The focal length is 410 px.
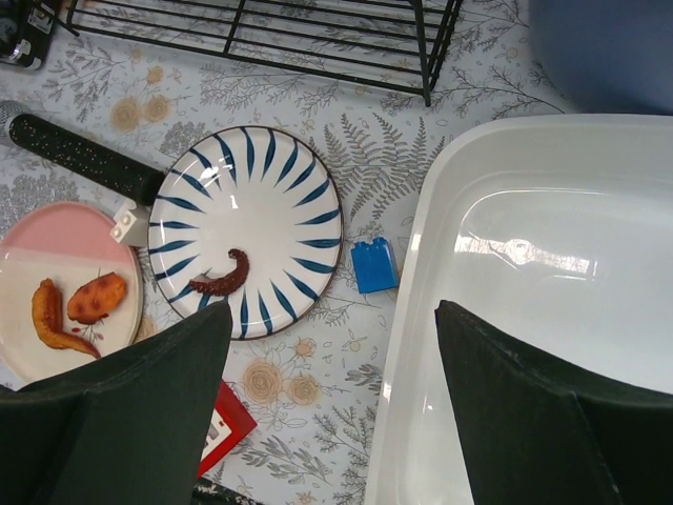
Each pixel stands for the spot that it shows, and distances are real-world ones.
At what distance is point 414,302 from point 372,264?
0.169ft

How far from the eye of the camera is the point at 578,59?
0.842ft

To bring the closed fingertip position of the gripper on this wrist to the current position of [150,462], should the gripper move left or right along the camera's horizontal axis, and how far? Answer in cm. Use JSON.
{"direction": "left", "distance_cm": 3.8}

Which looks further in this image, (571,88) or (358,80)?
(358,80)

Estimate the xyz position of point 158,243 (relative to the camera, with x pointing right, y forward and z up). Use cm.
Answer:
(-18.0, 41.4, 1.4)

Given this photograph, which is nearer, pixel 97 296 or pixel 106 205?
pixel 97 296

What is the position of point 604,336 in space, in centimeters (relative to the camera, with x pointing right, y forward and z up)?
(20.8, 31.8, -6.1)

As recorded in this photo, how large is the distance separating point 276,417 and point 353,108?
0.975ft

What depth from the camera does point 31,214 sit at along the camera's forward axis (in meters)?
0.46

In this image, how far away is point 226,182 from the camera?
407 mm

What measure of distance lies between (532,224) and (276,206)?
0.741 ft

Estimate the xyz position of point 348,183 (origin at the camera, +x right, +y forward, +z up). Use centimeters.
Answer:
(1.1, 38.2, 6.8)

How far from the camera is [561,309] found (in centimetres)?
32.7

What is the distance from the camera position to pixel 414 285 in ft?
0.95

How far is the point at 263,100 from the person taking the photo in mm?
411

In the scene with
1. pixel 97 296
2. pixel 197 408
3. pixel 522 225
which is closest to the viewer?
pixel 197 408

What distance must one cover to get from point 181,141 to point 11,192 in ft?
0.79

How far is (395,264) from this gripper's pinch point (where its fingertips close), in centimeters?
20.5

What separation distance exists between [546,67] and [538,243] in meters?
0.13

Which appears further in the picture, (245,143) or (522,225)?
(245,143)

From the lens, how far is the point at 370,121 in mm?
381

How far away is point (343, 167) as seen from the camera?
384 millimetres

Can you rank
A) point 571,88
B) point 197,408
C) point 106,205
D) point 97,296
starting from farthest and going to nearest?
point 106,205 > point 97,296 > point 571,88 > point 197,408

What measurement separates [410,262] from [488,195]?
113 mm

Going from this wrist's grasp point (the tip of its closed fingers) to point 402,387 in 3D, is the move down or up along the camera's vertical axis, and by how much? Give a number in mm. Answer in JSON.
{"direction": "down", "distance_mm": 78}

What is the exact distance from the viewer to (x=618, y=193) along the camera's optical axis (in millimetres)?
319

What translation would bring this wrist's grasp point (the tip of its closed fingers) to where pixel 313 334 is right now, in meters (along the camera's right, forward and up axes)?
(-0.020, 0.231, -0.052)
